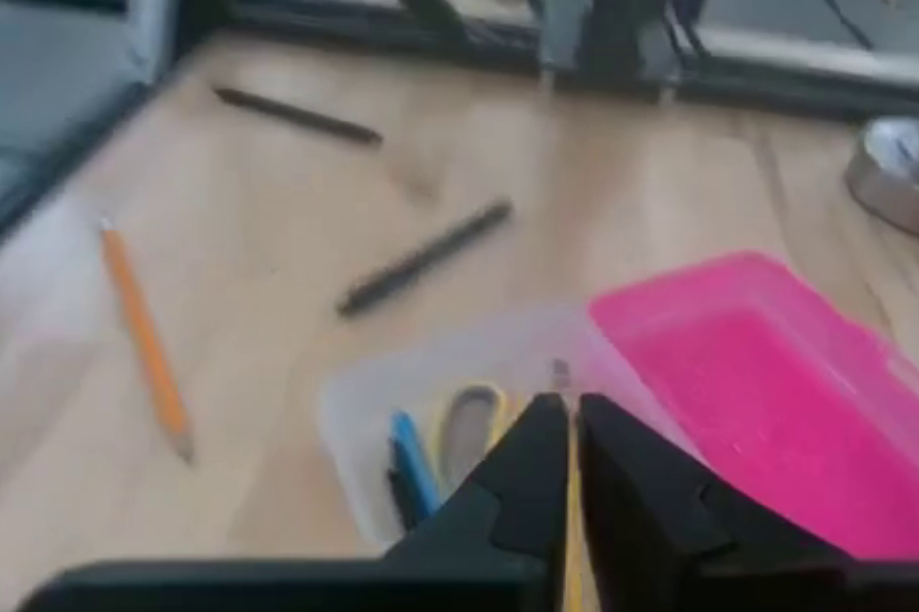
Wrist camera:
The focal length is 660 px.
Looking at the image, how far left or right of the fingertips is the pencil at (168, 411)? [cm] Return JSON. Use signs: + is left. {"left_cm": 16.7}
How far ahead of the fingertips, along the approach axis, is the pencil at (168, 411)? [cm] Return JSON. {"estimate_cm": 16.6}
